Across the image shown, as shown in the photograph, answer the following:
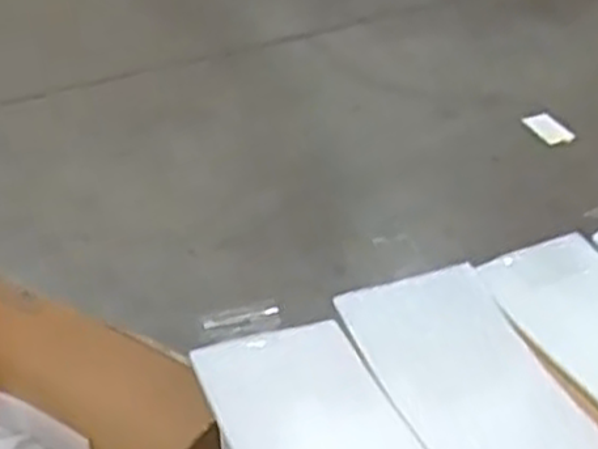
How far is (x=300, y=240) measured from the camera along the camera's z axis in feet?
6.07

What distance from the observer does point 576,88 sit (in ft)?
6.19

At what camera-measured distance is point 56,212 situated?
157.2 cm

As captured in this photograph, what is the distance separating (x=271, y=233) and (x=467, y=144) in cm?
44.0

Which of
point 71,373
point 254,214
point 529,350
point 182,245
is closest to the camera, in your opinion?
point 529,350

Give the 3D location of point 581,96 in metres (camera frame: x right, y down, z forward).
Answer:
(0.566, -0.256, 1.896)

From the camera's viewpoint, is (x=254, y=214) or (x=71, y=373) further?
(x=254, y=214)

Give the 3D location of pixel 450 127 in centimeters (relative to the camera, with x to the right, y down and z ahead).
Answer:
(30.9, -19.7, 192.7)

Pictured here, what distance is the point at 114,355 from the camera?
0.96m

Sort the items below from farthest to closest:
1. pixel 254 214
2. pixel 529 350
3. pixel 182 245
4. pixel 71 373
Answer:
pixel 254 214 > pixel 182 245 > pixel 71 373 > pixel 529 350

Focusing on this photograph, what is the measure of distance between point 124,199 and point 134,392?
0.69m

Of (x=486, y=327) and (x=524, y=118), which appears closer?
(x=486, y=327)

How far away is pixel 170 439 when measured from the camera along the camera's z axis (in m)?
1.00

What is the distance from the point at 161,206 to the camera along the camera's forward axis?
170.5 cm

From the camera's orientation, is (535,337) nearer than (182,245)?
Yes

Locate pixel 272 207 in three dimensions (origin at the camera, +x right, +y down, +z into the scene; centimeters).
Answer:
(-5.1, -3.3, 182.9)

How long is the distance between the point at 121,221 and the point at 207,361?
1.20 metres

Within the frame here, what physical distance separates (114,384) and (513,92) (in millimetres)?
1184

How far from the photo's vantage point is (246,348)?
1.495 ft

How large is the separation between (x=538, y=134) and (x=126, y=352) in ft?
3.79

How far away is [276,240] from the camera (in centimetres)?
181.0

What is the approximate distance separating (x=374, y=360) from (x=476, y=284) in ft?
0.27

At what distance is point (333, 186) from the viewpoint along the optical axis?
6.201 ft
